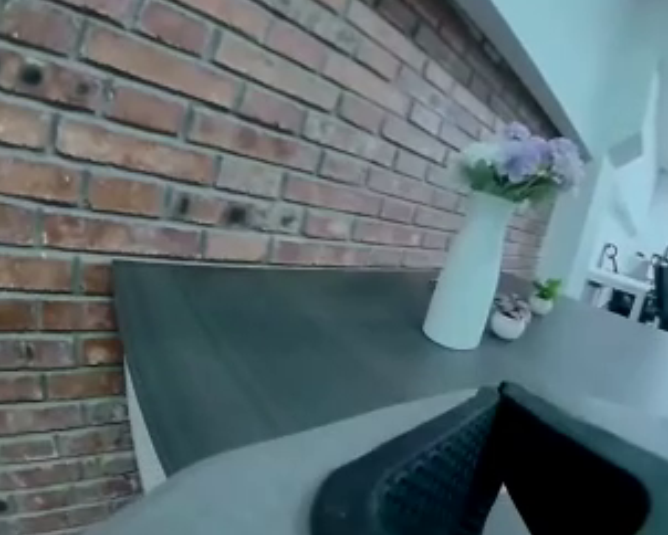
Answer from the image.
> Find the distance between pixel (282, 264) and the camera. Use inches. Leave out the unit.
26.8
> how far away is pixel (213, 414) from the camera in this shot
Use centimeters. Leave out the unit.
28.3
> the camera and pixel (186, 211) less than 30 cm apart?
no
